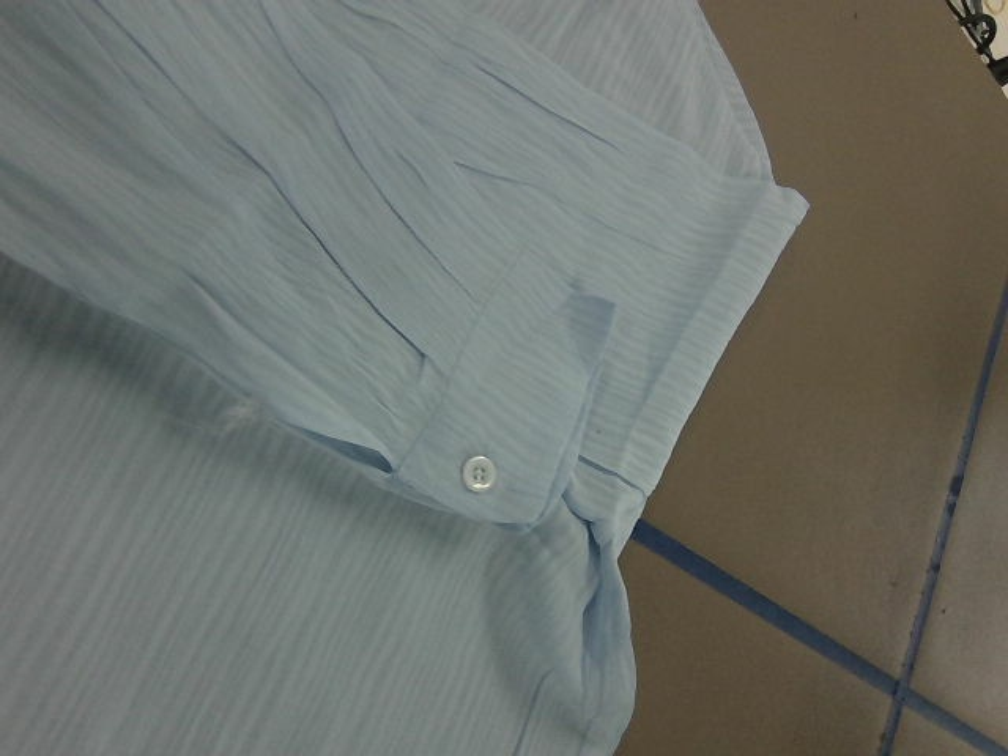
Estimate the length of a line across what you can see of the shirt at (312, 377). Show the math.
Physical span ≈ 25.6 cm
Edge pixels: (18, 377), (707, 377)
Span in the image = 707 − 18 = 689 px
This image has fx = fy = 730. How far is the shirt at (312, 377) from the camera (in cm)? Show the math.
Distance from the camera = focal length × physical span / span in the image = 730 × 25.6 / 689 = 27.1 cm
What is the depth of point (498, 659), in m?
0.272
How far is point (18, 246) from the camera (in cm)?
18.6
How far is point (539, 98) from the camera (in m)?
0.291
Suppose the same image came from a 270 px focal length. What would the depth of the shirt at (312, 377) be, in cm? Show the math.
Distance from the camera = focal length × physical span / span in the image = 270 × 25.6 / 689 = 10.0 cm
